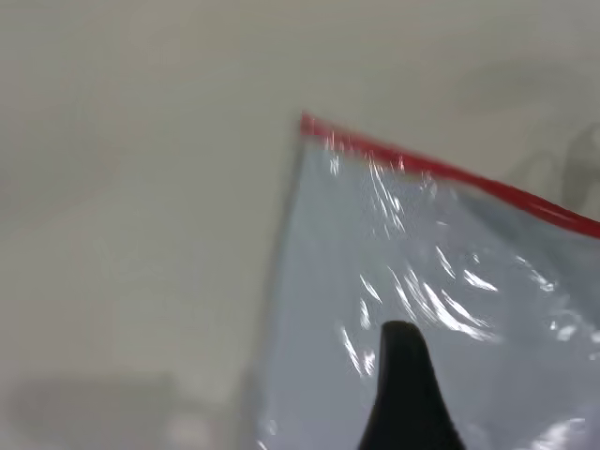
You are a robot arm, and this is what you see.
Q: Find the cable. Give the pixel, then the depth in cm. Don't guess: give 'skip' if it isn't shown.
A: skip
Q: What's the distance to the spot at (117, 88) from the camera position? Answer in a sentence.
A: In camera coordinates, the spot at (117, 88) has a depth of 40.1 cm.
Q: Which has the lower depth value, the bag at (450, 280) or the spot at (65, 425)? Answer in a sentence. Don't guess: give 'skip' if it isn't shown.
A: From the camera's viewpoint, the closer of the bag at (450, 280) and the spot at (65, 425) is the spot at (65, 425).
